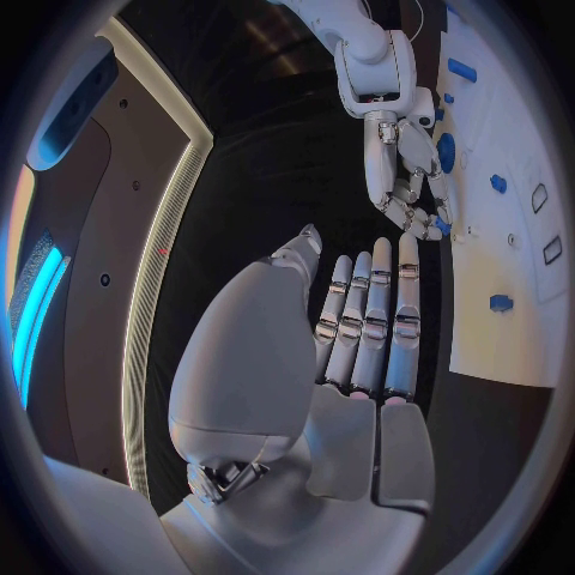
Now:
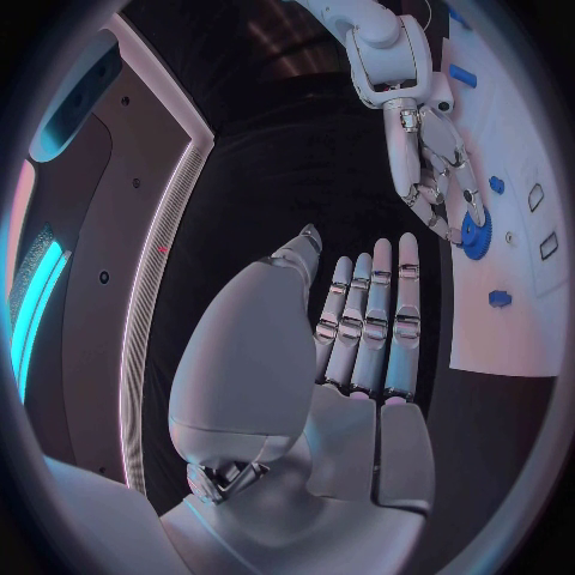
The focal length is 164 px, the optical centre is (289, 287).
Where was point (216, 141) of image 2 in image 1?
[215, 142]
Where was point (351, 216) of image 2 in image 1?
[350, 215]
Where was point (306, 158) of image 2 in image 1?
[304, 157]
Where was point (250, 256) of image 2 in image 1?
[251, 257]
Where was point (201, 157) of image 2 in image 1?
[200, 158]
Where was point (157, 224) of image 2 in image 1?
[157, 226]
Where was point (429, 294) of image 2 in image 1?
[429, 293]
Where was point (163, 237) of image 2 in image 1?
[163, 239]
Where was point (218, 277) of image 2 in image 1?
[218, 278]
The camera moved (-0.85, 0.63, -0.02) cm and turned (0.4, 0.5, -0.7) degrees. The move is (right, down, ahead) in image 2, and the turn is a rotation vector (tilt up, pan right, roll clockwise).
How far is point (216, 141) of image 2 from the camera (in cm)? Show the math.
Match in image 1: (215, 142)
Lens distortion: too large to triangulate
Depth by eye ≈ 135.6 cm
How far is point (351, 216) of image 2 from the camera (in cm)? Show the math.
Match in image 1: (350, 215)
Lens distortion: too large to triangulate
Depth by eye ≈ 67.0 cm
